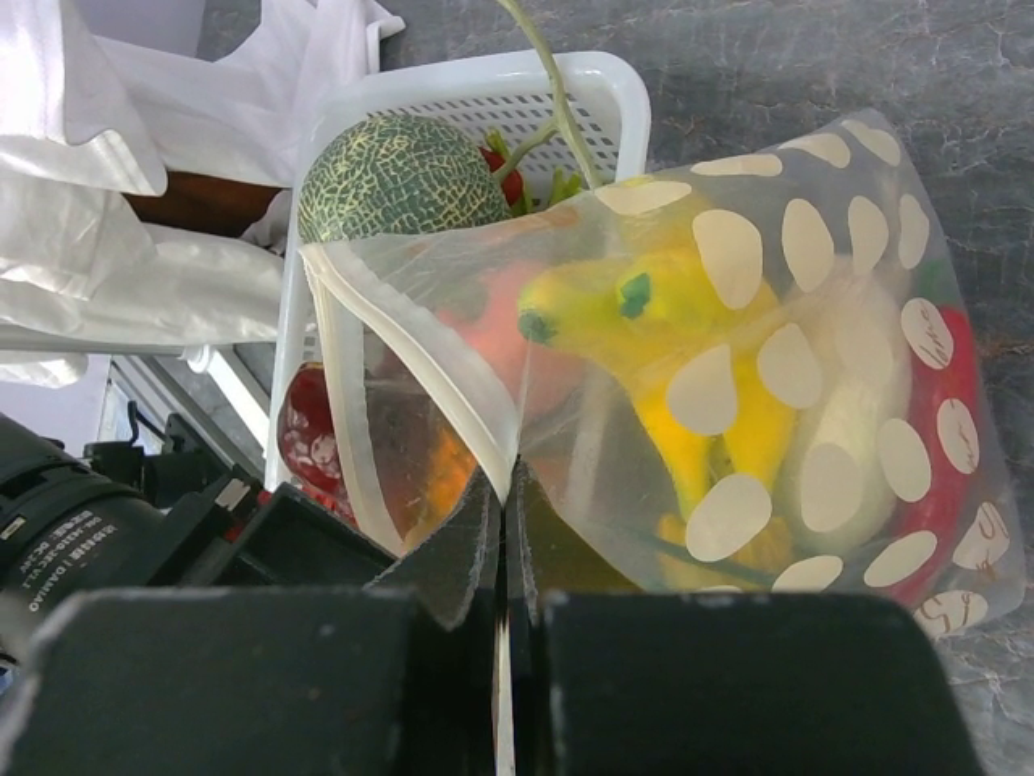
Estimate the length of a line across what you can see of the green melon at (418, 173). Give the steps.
Real size ≈ 9.1 cm
Opposite edges: (304, 182), (486, 168)
Size in the image = √((486 − 304)² + (182 − 168)²) = 183 px
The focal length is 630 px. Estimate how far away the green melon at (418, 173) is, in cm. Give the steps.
Depth = focal length × real size / size in the image = 630 × 9.1 / 183 = 31.3 cm
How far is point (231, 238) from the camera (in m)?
0.504
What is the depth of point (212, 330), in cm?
51.7
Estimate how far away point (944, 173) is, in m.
0.295
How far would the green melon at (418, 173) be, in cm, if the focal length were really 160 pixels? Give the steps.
Depth = focal length × real size / size in the image = 160 × 9.1 / 183 = 8.0 cm
